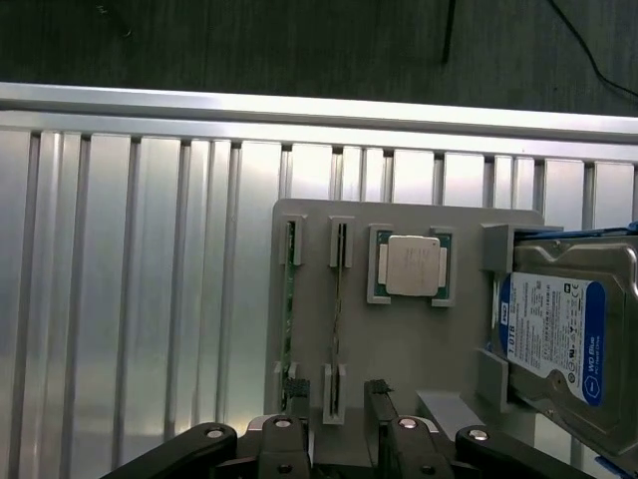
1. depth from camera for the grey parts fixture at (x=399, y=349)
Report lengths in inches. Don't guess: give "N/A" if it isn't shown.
11.6 inches.
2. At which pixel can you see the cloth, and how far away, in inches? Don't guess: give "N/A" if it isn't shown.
N/A
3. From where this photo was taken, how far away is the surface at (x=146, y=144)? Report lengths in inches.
11.9 inches.
